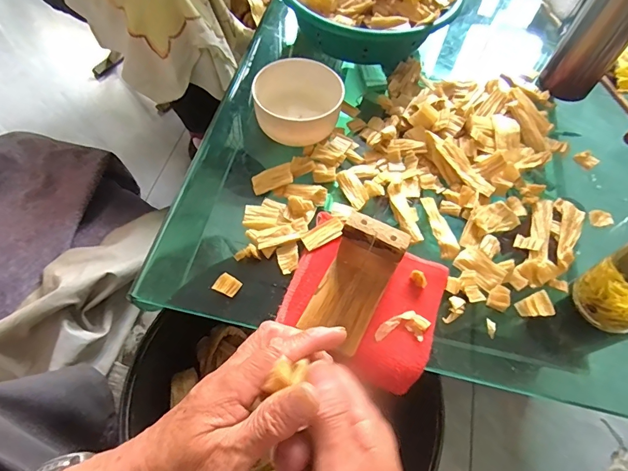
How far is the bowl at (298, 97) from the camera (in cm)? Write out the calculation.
Edge pixels: (251, 93), (345, 93)
Real size ≈ 11.9 cm
Apparent size = 345 - 251 = 94 px
Focal length ≈ 400 px
Distance from the camera = focal length × real size / apparent size = 400 × 11.9 / 94 = 50.6 cm
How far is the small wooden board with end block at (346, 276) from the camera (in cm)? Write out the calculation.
Edge pixels: (401, 230), (339, 355)
Real size ≈ 12.9 cm
Apparent size = √((401 - 339)² + (355 - 230)²) = 140 px
Distance from the camera = focal length × real size / apparent size = 400 × 12.9 / 140 = 36.9 cm
